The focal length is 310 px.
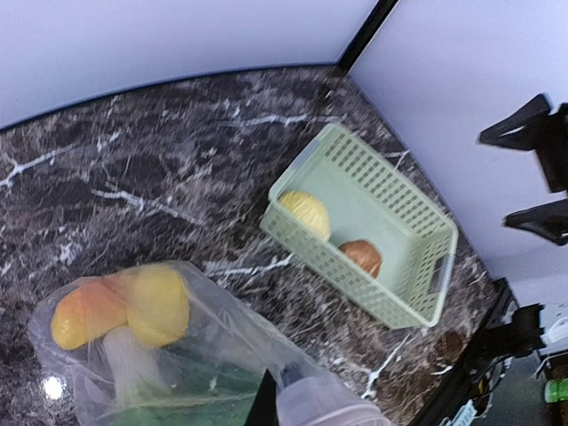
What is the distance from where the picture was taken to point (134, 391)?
0.209m

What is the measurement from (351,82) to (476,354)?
699 millimetres

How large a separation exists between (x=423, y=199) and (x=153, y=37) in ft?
1.750

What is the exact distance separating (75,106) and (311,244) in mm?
436

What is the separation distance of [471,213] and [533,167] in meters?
0.203

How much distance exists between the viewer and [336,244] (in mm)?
468

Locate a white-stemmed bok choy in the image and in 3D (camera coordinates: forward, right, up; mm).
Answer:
(133, 359), at (218, -121, -123)

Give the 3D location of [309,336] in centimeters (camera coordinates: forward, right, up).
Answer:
(38.5, 4.4, -16.4)

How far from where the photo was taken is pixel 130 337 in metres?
0.224

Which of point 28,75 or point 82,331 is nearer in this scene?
point 82,331

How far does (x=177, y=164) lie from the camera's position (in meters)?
0.432

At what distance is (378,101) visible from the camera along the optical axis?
762mm

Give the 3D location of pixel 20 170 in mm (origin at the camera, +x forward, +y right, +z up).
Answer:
(330, -370, 63)

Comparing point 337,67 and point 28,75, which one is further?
point 337,67

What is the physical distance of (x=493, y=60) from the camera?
48.4cm

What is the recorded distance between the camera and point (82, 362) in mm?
219

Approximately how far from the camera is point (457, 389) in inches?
16.70

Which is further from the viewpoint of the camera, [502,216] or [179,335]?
[502,216]
